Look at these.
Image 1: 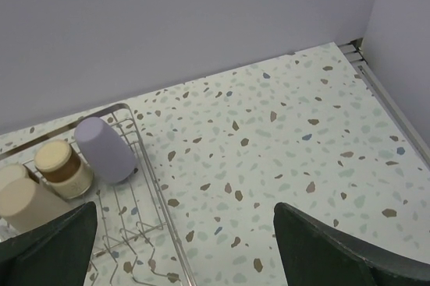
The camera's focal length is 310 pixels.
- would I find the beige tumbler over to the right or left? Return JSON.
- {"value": "left"}
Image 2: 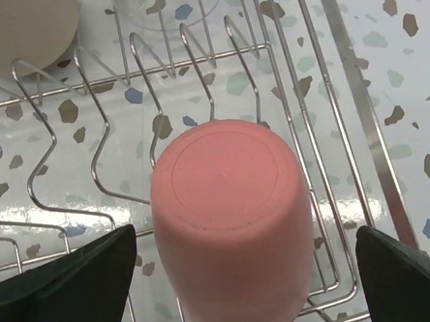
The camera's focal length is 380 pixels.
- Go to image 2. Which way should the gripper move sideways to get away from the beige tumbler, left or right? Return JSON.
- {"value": "right"}
